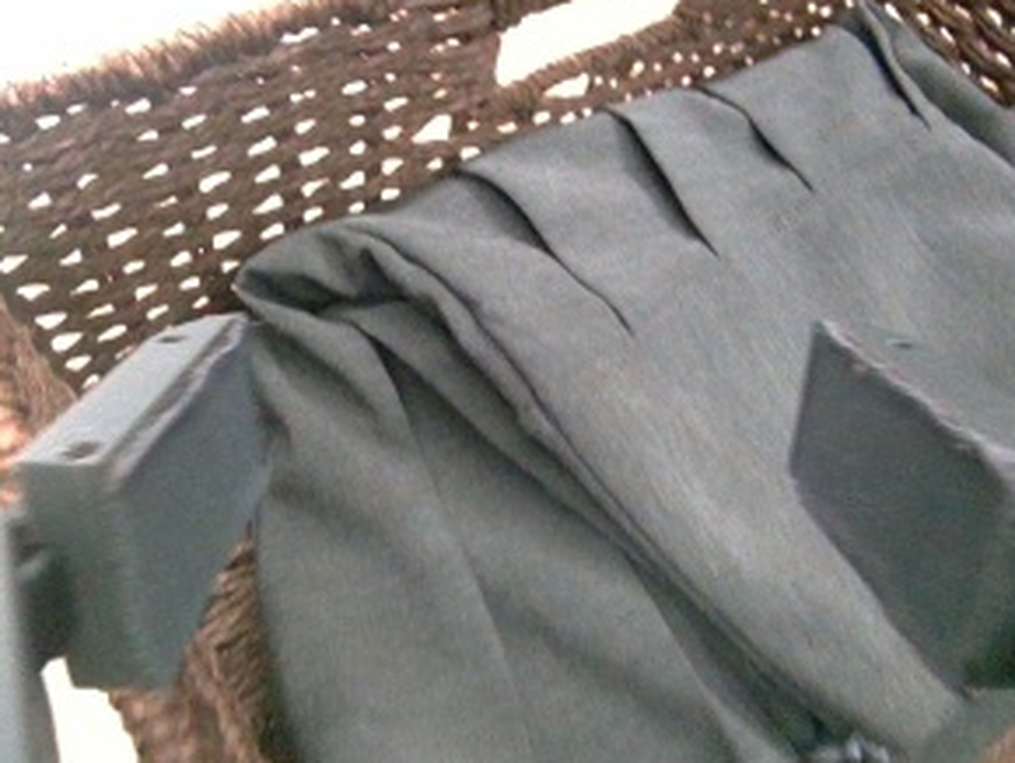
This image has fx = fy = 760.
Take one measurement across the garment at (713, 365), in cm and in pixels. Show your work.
Physical span ≈ 19.5 cm
Opposite edges: (616, 110), (855, 734)
Span in pixels = √((855 - 616)² + (734 - 110)²) = 668 px
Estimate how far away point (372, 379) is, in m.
0.207
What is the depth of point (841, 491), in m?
0.095
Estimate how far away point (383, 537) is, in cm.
19.3
